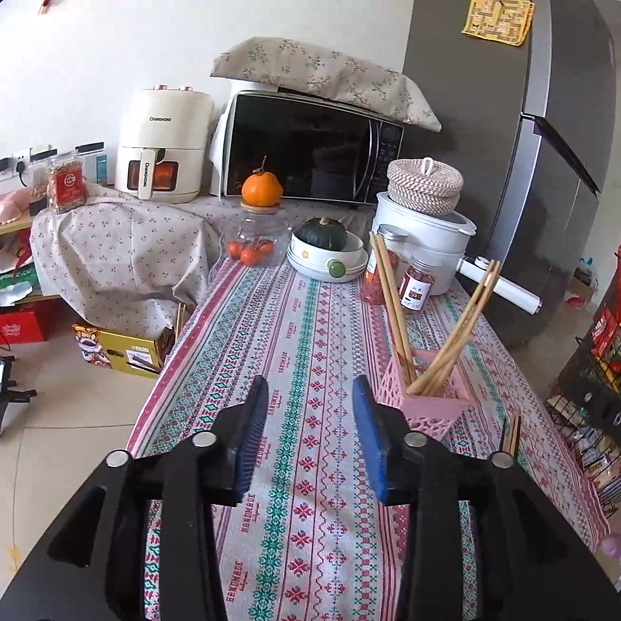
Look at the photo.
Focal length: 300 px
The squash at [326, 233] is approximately 10.2 cm in width.
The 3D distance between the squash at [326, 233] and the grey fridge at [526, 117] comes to 60.7 cm.
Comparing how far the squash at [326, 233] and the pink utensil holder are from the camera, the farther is the squash.
